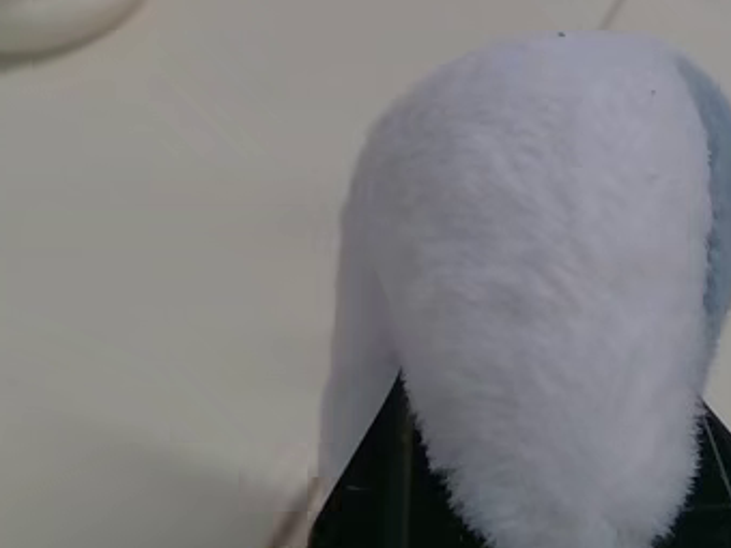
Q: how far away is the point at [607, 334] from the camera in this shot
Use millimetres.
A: Depth: 61 mm.
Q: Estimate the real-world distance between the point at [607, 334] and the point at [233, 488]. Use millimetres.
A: My estimate is 167 mm.
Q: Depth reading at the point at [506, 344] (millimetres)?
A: It's roughly 62 mm from the lens.
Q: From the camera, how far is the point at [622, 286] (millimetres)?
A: That's 61 mm.
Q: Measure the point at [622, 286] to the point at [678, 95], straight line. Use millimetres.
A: ~22 mm
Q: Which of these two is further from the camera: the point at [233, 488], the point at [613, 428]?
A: The point at [233, 488] is further away.
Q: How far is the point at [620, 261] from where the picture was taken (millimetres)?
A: Close to 62 mm.
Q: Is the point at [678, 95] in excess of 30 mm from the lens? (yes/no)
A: yes
